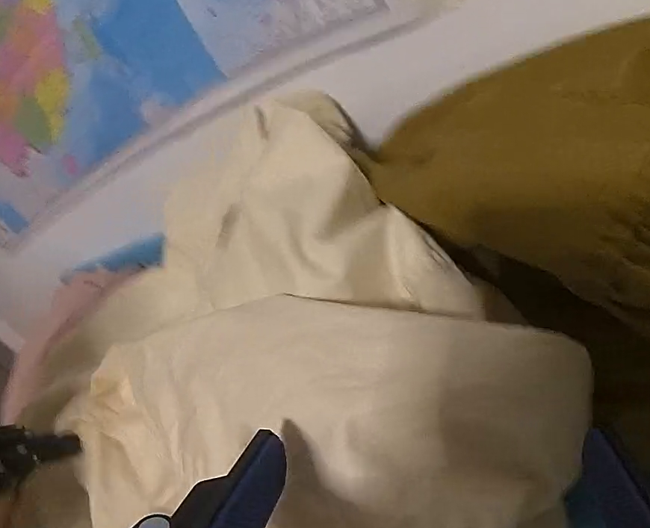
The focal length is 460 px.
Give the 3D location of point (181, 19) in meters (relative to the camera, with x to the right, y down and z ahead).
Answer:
(-0.112, -0.175, 0.291)

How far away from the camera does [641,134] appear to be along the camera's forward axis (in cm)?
13.2

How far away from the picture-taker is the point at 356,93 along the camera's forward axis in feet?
0.970

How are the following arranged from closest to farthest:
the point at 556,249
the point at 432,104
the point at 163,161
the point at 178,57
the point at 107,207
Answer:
the point at 556,249 < the point at 432,104 < the point at 178,57 < the point at 163,161 < the point at 107,207

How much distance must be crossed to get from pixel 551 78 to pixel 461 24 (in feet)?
0.217

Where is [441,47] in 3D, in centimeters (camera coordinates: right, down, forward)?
(6.2, -13.0, 24.9)

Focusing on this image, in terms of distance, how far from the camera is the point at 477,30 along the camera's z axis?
23.0 cm

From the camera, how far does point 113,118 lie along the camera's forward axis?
39.5 centimetres

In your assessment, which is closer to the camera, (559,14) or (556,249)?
(556,249)

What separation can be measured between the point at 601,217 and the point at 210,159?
340mm

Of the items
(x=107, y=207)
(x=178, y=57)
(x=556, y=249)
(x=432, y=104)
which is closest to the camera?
(x=556, y=249)

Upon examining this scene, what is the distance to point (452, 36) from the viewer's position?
0.787 feet

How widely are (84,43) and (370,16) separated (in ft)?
0.837

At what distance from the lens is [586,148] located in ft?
0.455

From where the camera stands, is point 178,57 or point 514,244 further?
point 178,57

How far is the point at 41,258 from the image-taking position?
0.726 m

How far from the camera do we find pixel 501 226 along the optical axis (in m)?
0.154

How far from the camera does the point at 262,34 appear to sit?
28.4cm

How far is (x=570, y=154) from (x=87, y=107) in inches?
16.74

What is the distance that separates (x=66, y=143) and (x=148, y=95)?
0.167m

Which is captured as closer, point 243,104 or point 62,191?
point 243,104

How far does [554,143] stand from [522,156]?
0.043ft

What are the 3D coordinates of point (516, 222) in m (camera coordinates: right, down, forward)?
(0.065, -0.015, 0.150)
